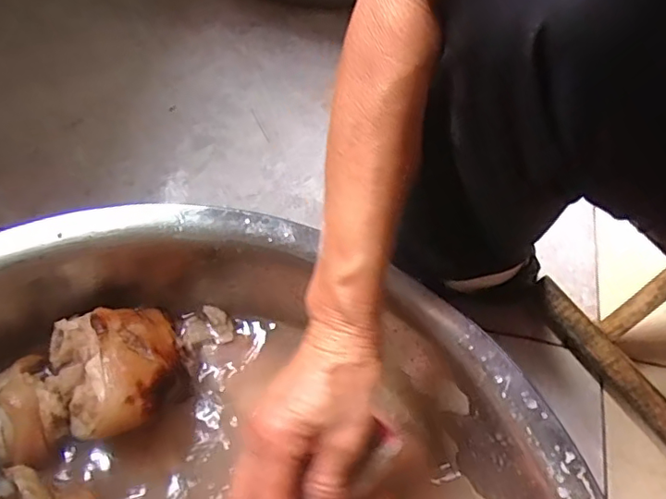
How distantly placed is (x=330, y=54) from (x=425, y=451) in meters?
0.485

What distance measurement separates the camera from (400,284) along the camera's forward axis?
14.27 inches

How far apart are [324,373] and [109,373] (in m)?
0.150

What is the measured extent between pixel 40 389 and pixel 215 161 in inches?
12.22

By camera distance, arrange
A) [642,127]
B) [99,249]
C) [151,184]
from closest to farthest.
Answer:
1. [642,127]
2. [99,249]
3. [151,184]

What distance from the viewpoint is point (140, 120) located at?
623mm

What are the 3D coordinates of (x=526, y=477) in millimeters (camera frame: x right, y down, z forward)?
(118, 139, 338)

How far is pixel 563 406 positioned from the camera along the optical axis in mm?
510

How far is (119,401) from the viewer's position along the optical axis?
34.2cm

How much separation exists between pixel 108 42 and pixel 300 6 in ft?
0.805

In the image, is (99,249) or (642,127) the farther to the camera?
(99,249)

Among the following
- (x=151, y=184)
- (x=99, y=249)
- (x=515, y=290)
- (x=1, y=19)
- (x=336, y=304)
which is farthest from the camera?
(x=1, y=19)

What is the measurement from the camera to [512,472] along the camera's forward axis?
13.64 inches

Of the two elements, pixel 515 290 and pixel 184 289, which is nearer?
pixel 184 289

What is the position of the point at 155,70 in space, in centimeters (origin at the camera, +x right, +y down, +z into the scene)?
(-21.4, -21.7, 66.9)

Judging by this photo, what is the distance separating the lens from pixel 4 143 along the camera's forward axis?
0.613m

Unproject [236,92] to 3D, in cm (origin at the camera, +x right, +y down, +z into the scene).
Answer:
(-11.5, -18.7, 66.0)

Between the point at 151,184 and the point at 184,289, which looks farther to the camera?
the point at 151,184

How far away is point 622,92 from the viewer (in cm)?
21.2

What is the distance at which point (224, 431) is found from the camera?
0.392 metres

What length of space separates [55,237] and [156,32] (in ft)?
1.359

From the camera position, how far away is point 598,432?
499 mm

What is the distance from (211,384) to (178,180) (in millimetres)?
263
